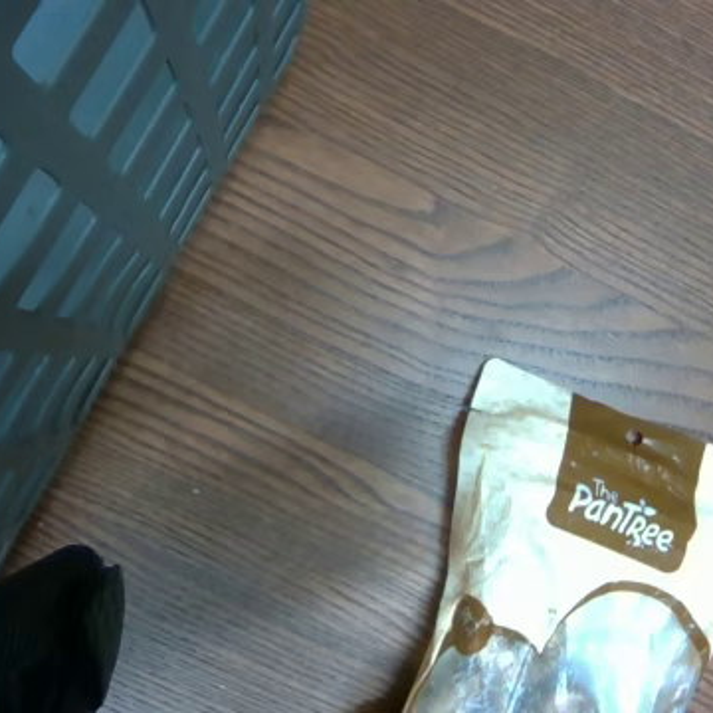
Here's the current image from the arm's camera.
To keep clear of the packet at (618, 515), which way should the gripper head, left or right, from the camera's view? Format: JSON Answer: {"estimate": "left"}
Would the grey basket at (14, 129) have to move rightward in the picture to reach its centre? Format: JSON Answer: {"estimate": "yes"}
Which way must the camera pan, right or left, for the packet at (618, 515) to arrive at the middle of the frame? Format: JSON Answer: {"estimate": "right"}
